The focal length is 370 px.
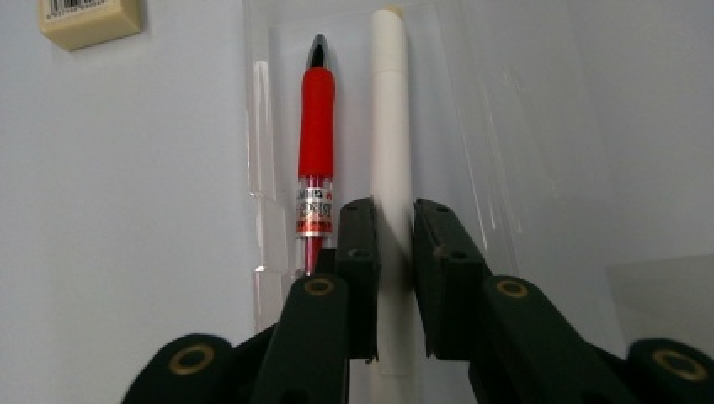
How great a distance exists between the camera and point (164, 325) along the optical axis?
4.79 inches

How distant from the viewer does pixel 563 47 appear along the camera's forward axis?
0.132 meters

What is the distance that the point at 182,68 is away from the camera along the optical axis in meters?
0.143

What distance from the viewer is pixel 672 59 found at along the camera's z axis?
12.7 cm

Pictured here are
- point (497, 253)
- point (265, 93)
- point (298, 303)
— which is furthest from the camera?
point (265, 93)

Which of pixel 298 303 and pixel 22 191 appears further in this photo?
pixel 22 191

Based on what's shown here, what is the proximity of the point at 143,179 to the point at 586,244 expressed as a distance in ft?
0.506

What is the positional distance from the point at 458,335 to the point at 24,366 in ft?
0.475

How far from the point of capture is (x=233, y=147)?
134 mm

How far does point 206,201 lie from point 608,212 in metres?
0.136

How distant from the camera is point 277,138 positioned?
0.133 m

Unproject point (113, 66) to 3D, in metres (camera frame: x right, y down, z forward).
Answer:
(-0.098, -0.055, 0.146)

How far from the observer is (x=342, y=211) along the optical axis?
9.3 cm

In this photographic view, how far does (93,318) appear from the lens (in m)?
0.124

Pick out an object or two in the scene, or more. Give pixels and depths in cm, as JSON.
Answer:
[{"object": "slim white plastic pen", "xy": [391, 127], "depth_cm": 9.6}, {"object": "red pen", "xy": [315, 152], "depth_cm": 11.8}]

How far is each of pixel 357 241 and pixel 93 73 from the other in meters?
0.141

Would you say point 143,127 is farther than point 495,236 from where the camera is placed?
Yes

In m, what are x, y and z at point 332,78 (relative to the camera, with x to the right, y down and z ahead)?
(-0.008, -0.043, 0.126)
